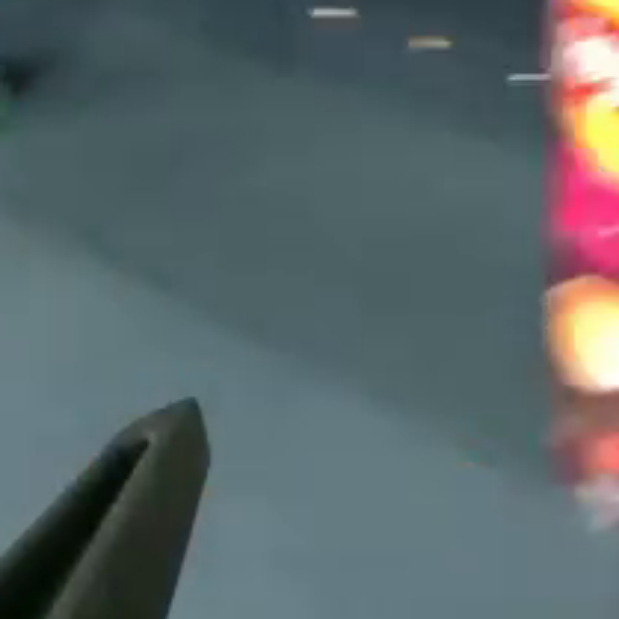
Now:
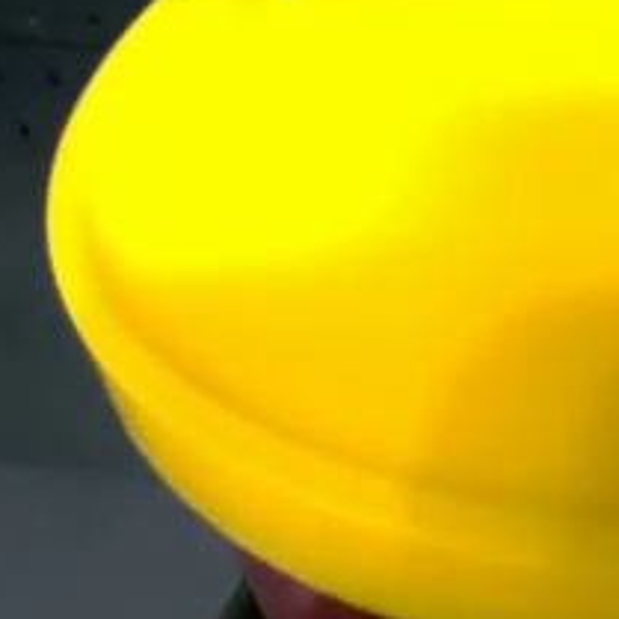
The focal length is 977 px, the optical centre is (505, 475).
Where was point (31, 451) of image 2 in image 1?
[139, 269]
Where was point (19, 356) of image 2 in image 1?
[161, 197]
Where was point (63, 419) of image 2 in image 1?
[170, 251]
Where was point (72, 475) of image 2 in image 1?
[158, 293]
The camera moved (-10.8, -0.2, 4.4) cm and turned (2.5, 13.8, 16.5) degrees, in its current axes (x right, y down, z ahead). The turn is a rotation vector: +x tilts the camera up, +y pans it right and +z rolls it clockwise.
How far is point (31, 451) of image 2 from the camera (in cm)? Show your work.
In image 1: (139, 269)
Lens distortion: small
Corrected for the turn = (139, 269) rotated by (-2.5, -13.8, -16.5) degrees = (-202, 451)
Disparity in x = -202 − 31 = -233 px
Pixels from centre = -202 − 505 = -707 px
Depth = (focal length × move right − pixels from centre × move ahead) / disparity = (977 × (-10.8) − (-707) × 4.4) / (-233) = (-10551.6 − (-3110.8)) / (-233) = -7440.8 / (-233) = 31.9 cm
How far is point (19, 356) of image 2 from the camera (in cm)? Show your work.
In image 1: (161, 197)
Lens distortion: small
Corrected for the turn = (161, 197) rotated by (-2.5, -13.8, -16.5) degrees = (-197, 367)
Disparity in x = -197 − 19 = -216 px
Pixels from centre = -197 − 505 = -702 px
Depth = (focal length × move right − pixels from centre × move ahead) / disparity = (977 × (-10.8) − (-702) × 4.4) / (-216) = (-10551.6 − (-3088.8)) / (-216) = -7462.8 / (-216) = 34.6 cm
